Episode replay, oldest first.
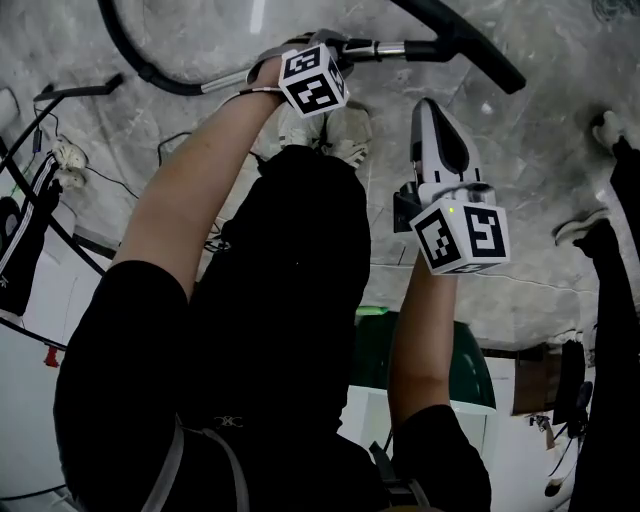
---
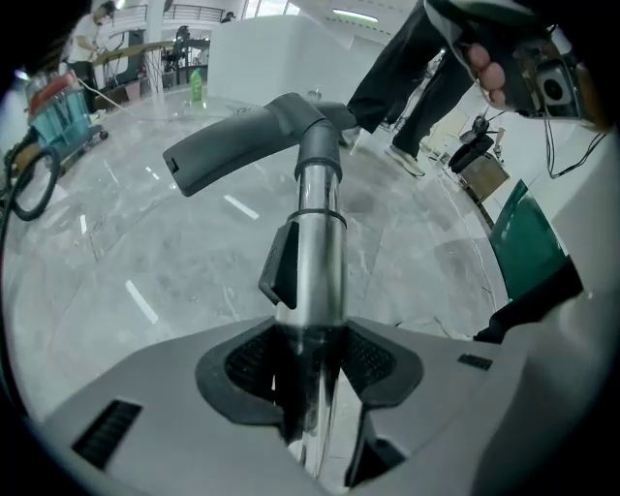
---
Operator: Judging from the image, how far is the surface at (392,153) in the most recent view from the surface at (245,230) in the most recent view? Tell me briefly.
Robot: Best guess: 38.0 inches.
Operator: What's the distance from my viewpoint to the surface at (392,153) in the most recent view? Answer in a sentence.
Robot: The depth is 29.0 inches.
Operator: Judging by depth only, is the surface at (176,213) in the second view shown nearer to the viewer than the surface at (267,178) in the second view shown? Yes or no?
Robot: yes
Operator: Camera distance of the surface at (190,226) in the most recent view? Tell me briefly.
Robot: 8.0 inches from the camera.
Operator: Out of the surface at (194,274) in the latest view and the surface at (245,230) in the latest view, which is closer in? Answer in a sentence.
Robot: The surface at (194,274) in the latest view is closest.
